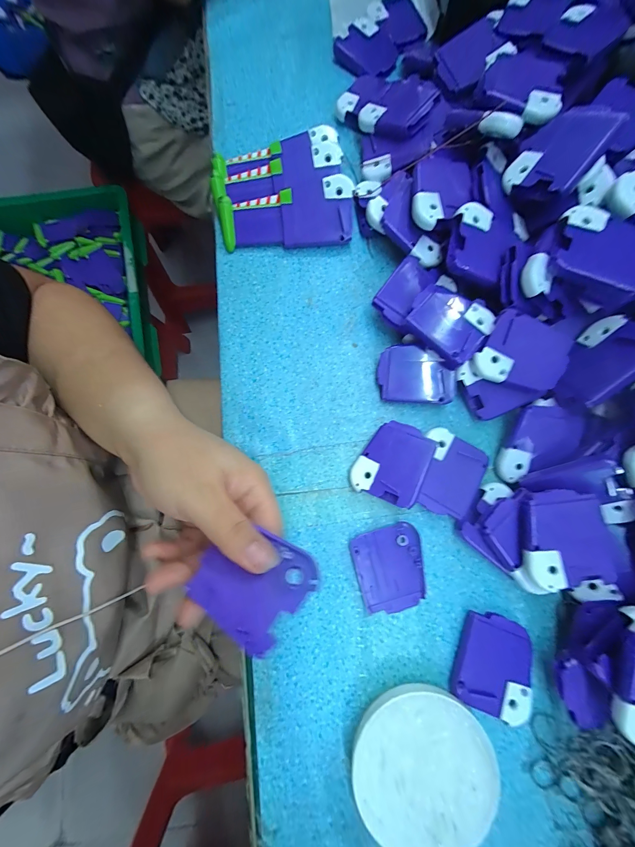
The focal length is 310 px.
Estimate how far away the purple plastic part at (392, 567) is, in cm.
23.4
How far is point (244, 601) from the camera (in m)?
0.167
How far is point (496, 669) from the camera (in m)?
0.213
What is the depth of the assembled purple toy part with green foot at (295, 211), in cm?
28.0
